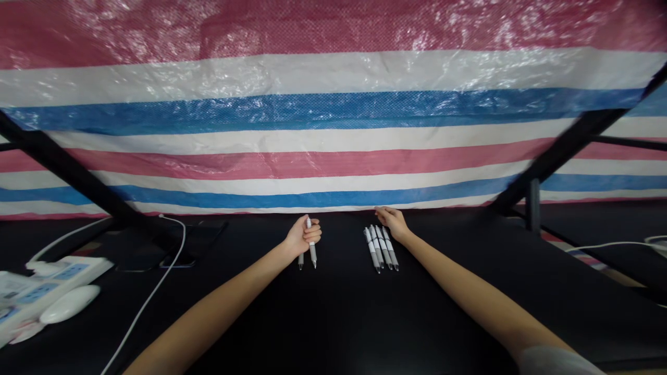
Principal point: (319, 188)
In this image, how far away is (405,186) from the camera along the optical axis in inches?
15.80

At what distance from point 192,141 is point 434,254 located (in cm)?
56.8

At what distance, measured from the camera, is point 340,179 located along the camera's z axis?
375 millimetres

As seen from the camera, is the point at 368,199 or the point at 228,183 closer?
the point at 228,183

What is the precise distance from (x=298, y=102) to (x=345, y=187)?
0.240 metres

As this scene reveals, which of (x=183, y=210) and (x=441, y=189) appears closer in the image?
(x=441, y=189)

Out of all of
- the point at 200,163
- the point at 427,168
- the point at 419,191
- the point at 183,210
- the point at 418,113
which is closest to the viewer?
the point at 418,113

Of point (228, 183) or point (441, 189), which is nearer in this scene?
point (228, 183)

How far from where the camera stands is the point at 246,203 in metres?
0.422

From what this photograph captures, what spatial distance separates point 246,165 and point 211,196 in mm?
162

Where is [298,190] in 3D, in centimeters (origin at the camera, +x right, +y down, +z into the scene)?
(-5.1, 0.7, 39.0)

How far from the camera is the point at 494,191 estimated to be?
0.486m

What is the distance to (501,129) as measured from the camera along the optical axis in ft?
1.055

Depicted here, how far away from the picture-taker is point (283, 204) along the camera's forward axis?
42.4 cm

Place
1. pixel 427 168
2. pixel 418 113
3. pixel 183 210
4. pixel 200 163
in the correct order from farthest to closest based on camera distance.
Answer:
pixel 183 210 → pixel 427 168 → pixel 200 163 → pixel 418 113

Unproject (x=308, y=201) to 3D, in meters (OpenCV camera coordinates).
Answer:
(-0.030, 0.045, 0.421)

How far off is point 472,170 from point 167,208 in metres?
0.837

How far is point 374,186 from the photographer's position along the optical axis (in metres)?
0.395

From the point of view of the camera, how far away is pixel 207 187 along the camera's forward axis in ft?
1.230

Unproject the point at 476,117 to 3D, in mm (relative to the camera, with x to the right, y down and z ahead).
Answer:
(274, -164, 288)

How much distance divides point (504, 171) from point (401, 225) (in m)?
0.348

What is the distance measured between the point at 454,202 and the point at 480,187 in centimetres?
8.2

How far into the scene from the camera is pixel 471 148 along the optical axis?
1.143 feet
